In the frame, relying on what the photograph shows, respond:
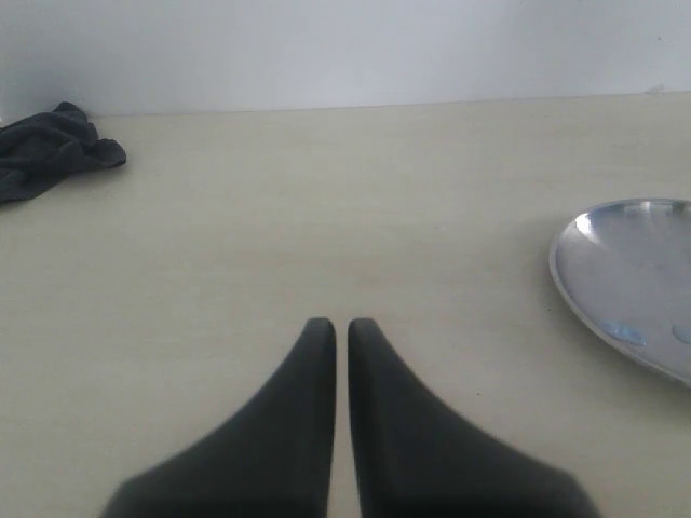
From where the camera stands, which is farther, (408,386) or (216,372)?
(216,372)

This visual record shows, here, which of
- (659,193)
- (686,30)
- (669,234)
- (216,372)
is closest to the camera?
(216,372)

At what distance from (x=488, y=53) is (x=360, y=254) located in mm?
334

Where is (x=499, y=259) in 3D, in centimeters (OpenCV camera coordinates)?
(12.0, 1.9, 41.0)

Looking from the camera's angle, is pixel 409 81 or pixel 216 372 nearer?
pixel 216 372

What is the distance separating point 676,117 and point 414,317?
1.497ft

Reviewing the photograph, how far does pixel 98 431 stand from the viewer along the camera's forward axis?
11.56 inches

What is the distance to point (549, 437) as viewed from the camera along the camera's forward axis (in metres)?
0.286

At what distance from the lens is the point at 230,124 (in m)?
0.621

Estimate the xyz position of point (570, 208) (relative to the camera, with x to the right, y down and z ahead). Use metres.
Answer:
(0.198, -0.023, 0.464)

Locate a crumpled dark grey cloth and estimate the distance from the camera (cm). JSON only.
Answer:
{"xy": [48, 150], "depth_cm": 51.8}

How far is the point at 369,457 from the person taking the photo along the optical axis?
0.207 feet

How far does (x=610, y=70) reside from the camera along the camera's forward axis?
62.4 cm

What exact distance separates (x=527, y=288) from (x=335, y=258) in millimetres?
143

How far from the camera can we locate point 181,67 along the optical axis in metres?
0.621

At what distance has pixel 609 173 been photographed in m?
0.512

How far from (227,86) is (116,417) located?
43.7 centimetres

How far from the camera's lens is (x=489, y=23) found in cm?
59.1
